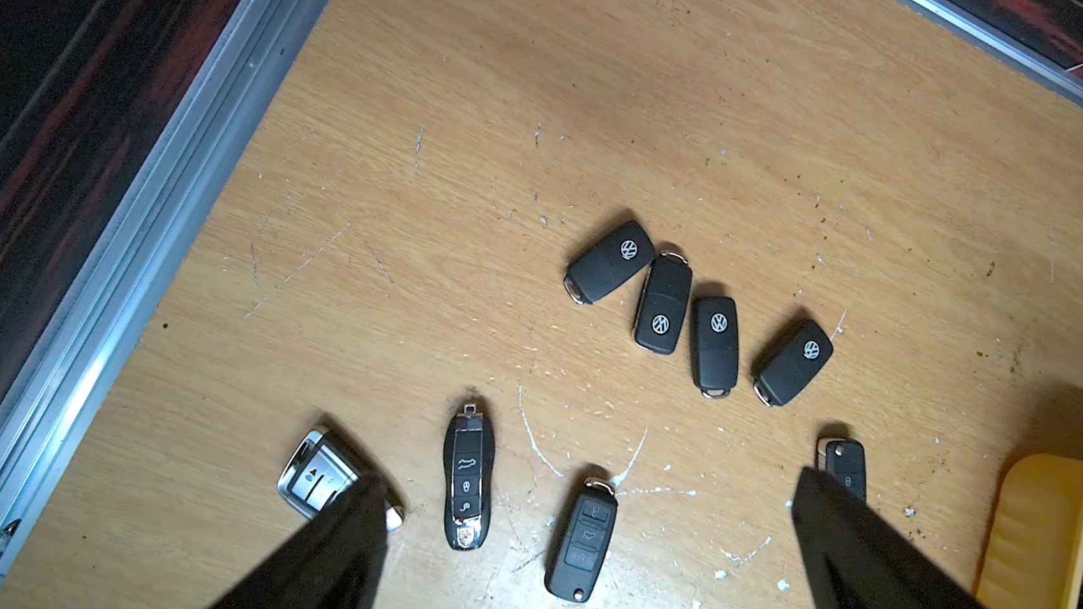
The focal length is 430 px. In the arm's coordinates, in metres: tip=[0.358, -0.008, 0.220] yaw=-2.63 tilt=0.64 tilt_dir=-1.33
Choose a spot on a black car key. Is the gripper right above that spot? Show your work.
Black car key: pixel (572, 578)
Where the gripper would land: (525, 370)
Error right in the image ≈ 0.029 m
Error up in the image ≈ -0.120 m
Image right, in the arm's axes = (cos(yaw), sin(yaw)) = (cos(-2.63), sin(-2.63)) = (-0.872, -0.490)
Image up, in the arm's axes = (-sin(yaw), cos(yaw)) = (0.490, -0.872)
Move = error right · image right + error up · image up = 0.029 · (-0.872, -0.490) + (-0.120) · (0.490, -0.872) = (-0.084, 0.090) m
Target = tip + move = (0.358, -0.008) + (-0.084, 0.090) = (0.274, 0.082) m
Distance to move = √((-0.084)² + 0.090²) = 0.123 m
Lined up (within 0.02 m)? 0.123 ≥ 0.02, so no
